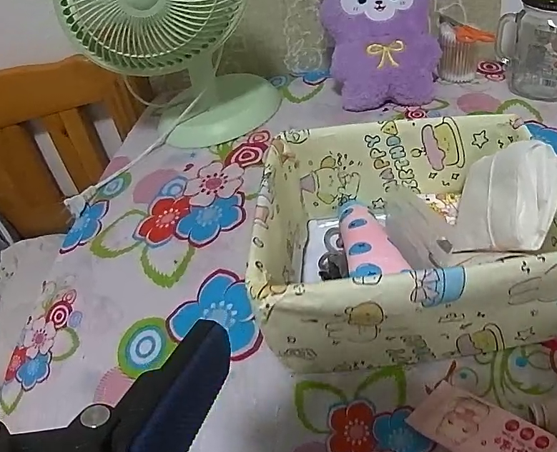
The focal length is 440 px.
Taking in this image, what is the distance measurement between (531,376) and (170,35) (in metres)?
0.440

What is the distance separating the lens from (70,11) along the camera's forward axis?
394mm

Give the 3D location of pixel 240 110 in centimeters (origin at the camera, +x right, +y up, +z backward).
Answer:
(-5.2, 14.4, -54.5)

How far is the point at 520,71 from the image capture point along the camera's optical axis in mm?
469

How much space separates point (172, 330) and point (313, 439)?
147 mm

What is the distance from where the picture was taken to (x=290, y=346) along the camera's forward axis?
0.832 ft

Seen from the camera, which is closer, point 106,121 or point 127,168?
point 127,168

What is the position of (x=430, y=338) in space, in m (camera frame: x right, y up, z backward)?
(0.087, -0.068, -0.243)

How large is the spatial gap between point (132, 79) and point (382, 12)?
399 mm

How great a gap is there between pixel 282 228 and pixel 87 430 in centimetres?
22.6

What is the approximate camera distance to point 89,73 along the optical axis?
2.113ft

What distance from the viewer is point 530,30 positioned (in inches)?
16.96

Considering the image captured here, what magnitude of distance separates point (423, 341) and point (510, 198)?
103mm

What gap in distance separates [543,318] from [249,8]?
1.851 feet

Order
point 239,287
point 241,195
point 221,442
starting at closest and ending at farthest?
point 221,442 → point 239,287 → point 241,195

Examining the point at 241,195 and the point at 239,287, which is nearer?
the point at 239,287

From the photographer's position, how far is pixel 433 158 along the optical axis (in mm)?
328

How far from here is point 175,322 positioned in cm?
35.2

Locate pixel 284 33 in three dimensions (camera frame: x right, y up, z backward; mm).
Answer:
(-3, 283, -611)

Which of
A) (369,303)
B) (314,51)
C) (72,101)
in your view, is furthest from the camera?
(72,101)

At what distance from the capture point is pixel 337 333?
0.242 metres

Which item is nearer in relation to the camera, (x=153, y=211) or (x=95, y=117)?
(x=153, y=211)

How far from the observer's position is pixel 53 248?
59.3cm
